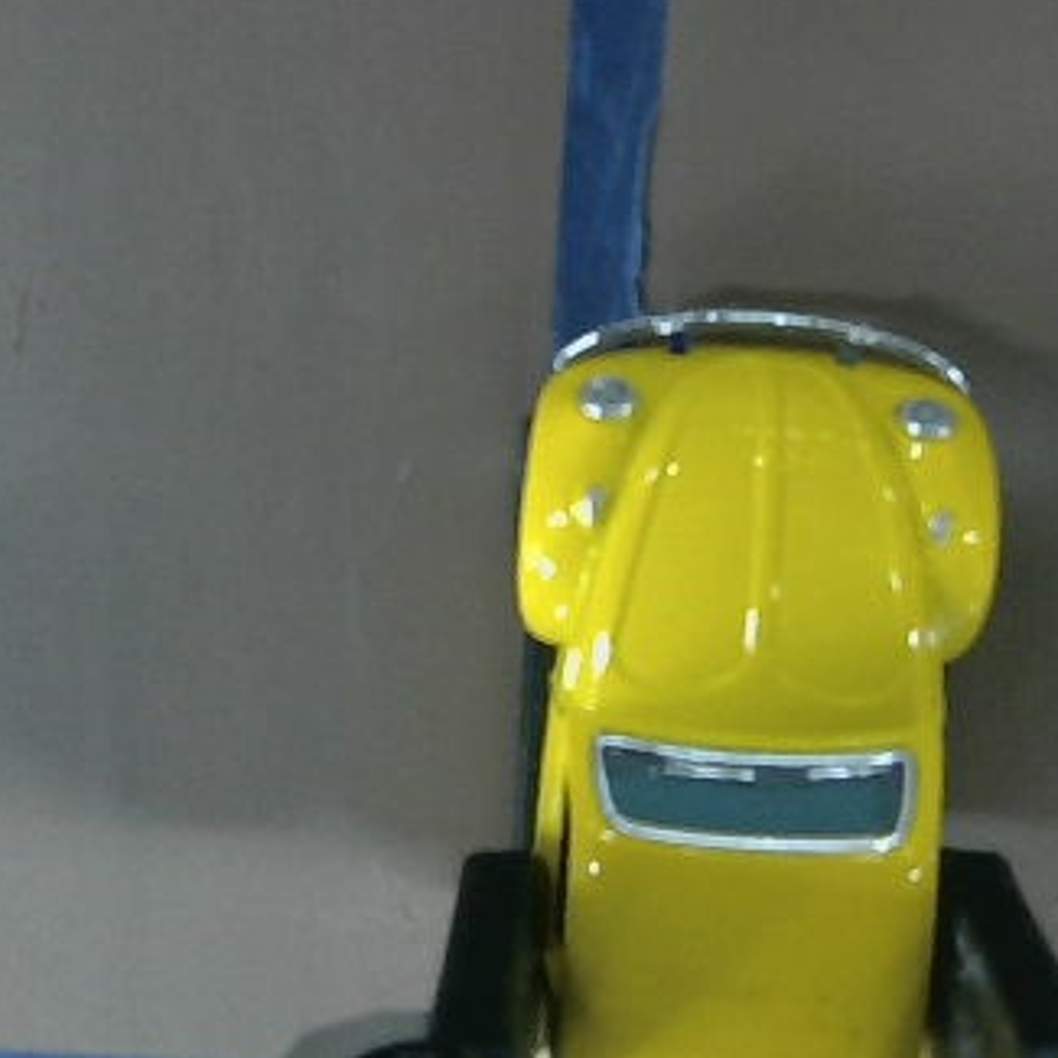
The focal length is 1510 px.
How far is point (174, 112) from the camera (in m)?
0.158
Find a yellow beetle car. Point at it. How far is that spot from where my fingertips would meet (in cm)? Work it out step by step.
Where the fingertips would meet: at (730, 943), depth ≈ 16.0 cm
Yellow beetle car: at (760, 486), depth ≈ 14.4 cm
Forward = object depth − fingertip depth = 14.4 − 16.0 = -1.6 cm
Right of the fingertips ≈ 0.2 cm
Down from the fingertips ≈ -5.0 cm
Distance = √(forward² + right² + down²) = √((-1.6)² + 0.2² + (-5.0)²) = 5.3 cm
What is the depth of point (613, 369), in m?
0.149
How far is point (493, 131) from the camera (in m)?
0.159
